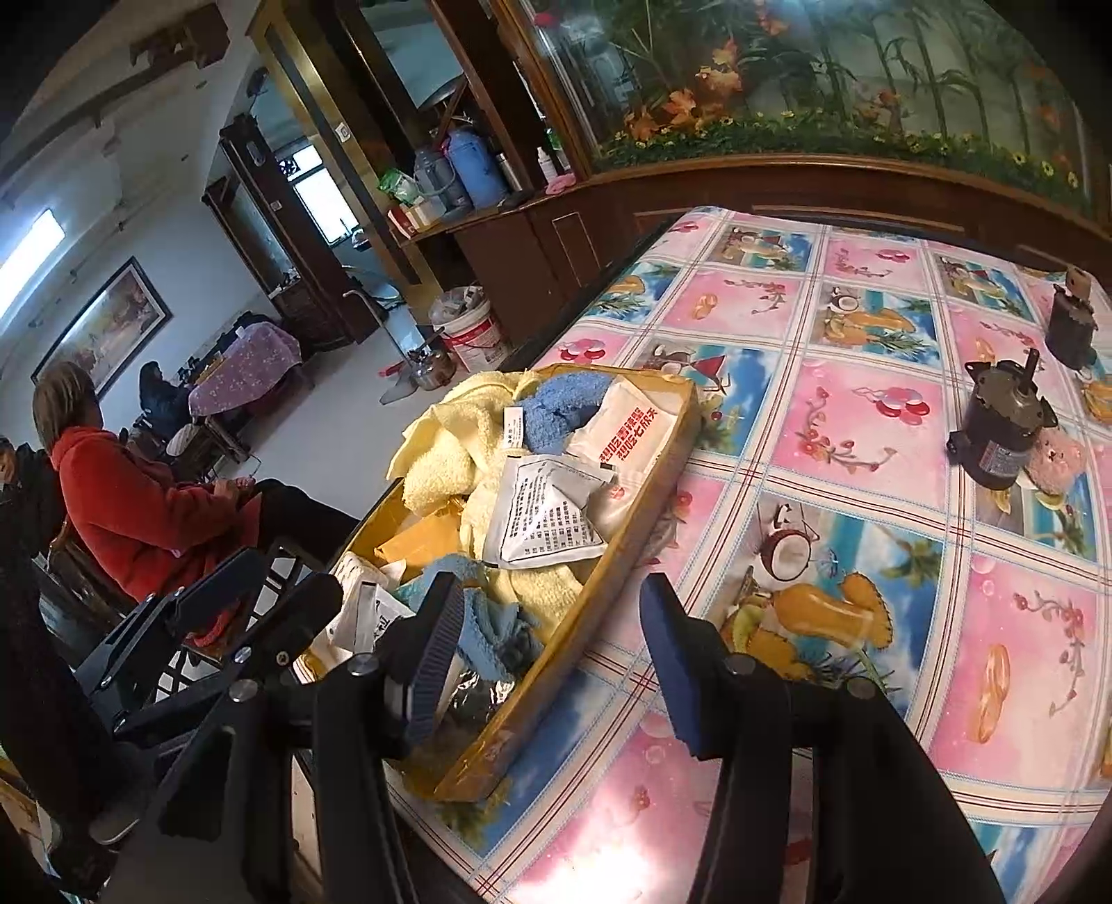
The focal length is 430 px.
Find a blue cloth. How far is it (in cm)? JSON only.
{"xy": [565, 400], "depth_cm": 29.5}
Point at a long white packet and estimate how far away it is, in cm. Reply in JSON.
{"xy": [538, 522], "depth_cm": 22.1}
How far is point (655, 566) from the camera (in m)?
0.24
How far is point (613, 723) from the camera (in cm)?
18.9
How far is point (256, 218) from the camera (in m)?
3.02
